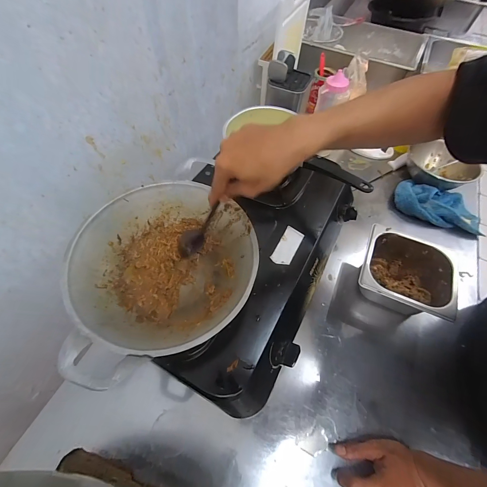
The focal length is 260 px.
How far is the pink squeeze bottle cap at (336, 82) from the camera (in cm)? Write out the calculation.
Edges: (325, 88), (345, 74)
True size ≈ 6.2 cm
Size in pixels = √((345 − 325)² + (88 − 74)²) = 24 px
Depth = focal length × true size / size in pixels = 260 × 6.2 / 24 = 67.2 cm
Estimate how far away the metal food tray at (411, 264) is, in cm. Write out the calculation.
Edges: (363, 260), (458, 292)
True size ≈ 21.1 cm
Size in pixels = √((458 − 363)² + (292 − 260)²) = 100 px
Depth = focal length × true size / size in pixels = 260 × 21.1 / 100 = 54.9 cm
